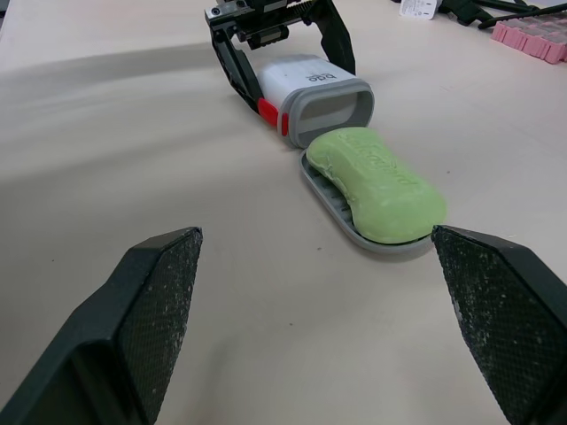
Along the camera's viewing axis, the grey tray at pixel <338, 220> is 186 mm out.
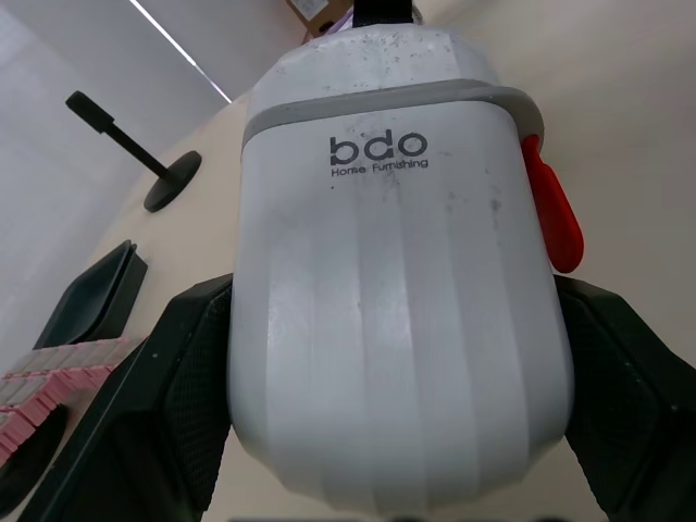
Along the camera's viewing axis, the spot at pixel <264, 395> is 69 mm out.
